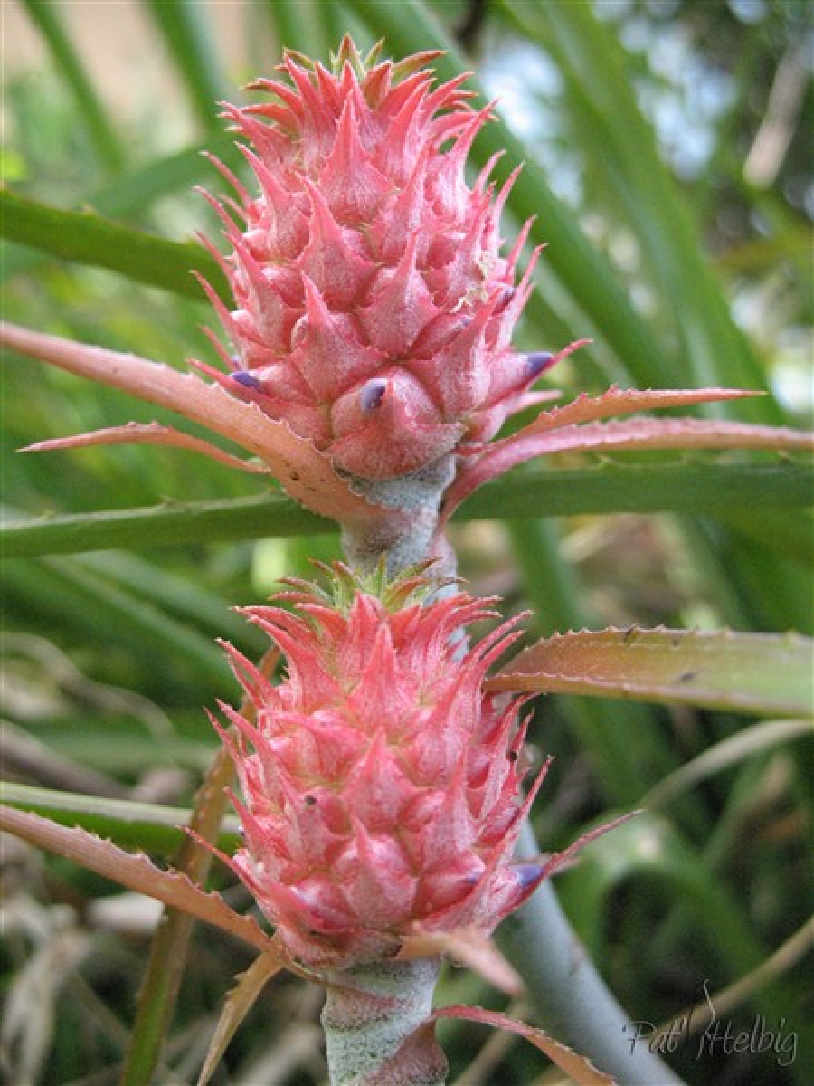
The thick plant stalk at <382, 1025> measures 0.02 m across.
The pink pineapple fruit at <371, 266> is approximately 0.06 m in width.
A gripper closing on the lower pink pineapple at <378, 804> needs an opening of about 0.05 m.
Along its longest axis, the lower pink pineapple at <378, 804> measures 0.08 m.
